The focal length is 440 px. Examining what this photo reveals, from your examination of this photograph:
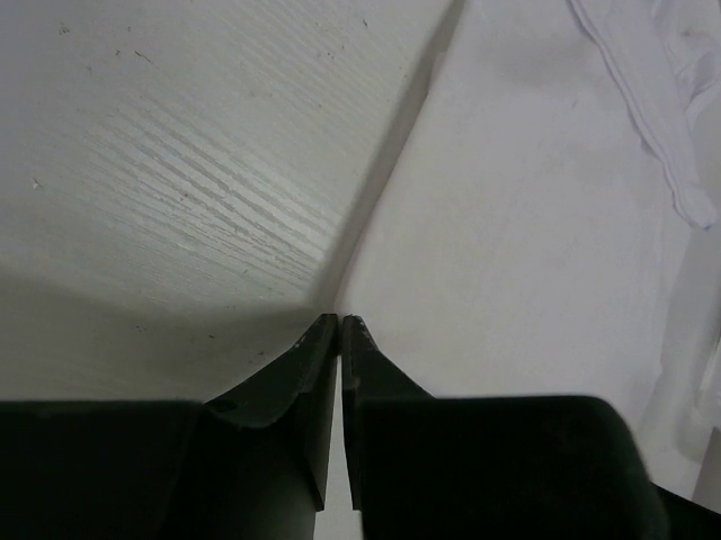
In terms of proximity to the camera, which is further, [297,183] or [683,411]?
[683,411]

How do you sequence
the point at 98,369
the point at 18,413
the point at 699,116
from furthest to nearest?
the point at 699,116 → the point at 98,369 → the point at 18,413

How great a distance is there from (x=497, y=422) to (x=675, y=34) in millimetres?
370

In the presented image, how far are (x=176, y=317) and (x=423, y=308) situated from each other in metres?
0.100

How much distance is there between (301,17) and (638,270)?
310 millimetres

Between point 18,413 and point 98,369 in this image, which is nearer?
point 18,413

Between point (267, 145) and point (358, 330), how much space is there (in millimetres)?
61

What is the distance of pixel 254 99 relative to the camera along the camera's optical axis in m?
0.125

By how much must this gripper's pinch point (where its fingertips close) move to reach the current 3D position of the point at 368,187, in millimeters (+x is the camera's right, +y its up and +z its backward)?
(11, 48, -8)

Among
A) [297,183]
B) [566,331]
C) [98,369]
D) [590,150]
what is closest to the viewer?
[98,369]

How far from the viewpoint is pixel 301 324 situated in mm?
149

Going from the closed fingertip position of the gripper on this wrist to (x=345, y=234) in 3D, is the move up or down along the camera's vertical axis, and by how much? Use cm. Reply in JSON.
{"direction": "up", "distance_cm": 3.1}

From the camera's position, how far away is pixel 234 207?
12.8 centimetres

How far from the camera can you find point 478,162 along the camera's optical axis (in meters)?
0.190

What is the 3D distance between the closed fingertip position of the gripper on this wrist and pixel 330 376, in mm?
28

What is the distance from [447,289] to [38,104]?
15.3 cm

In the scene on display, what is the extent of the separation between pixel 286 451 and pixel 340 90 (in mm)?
120

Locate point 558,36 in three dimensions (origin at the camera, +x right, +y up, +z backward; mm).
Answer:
(100, 116, -211)

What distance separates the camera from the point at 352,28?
0.141 meters

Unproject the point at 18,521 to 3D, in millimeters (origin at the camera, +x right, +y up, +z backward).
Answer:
(-22, -16, -29)

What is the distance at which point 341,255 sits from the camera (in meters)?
0.155

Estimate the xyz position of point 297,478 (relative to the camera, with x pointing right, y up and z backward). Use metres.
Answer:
(-0.008, -0.031, -0.067)

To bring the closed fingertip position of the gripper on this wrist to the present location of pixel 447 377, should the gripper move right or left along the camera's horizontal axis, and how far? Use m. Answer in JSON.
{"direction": "right", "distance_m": 0.049}

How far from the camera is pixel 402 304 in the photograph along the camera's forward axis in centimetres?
17.6

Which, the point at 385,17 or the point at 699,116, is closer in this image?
the point at 385,17

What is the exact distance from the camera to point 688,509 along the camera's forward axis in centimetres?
32.8

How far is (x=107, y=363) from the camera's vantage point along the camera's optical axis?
114mm
